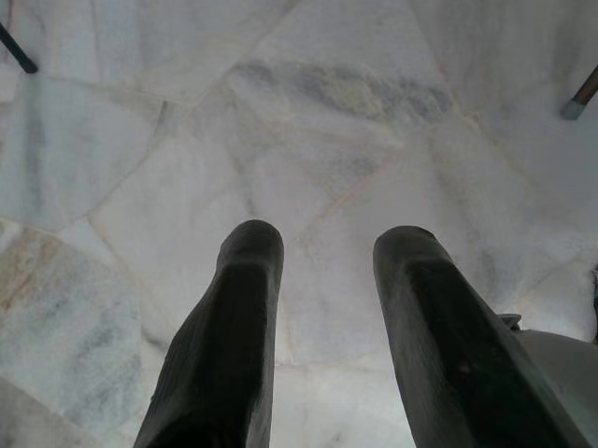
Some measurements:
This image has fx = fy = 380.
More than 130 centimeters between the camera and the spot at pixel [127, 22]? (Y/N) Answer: N
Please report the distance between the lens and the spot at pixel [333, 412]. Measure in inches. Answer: 24.0 inches
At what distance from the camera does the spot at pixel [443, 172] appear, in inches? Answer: 22.9 inches
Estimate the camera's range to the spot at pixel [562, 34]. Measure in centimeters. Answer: 55.1 centimeters
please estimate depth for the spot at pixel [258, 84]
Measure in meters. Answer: 0.635 meters
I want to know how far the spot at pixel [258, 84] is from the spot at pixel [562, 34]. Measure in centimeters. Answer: 46.3 centimeters
